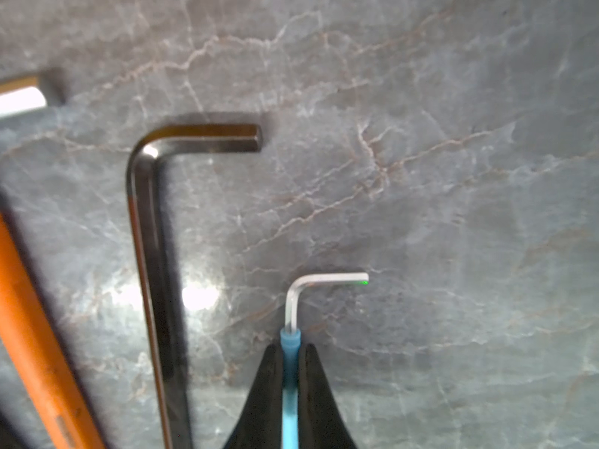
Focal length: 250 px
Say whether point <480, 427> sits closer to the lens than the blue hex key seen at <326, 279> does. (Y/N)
N
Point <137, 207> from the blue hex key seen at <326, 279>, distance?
roughly 6.7 centimetres
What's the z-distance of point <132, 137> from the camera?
roughly 7.8 centimetres
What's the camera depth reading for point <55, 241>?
roughly 8.3 centimetres
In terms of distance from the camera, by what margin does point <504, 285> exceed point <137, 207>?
roughly 2.4 centimetres
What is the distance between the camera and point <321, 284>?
roughly 9.3 centimetres
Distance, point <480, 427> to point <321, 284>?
roughly 9.4 centimetres
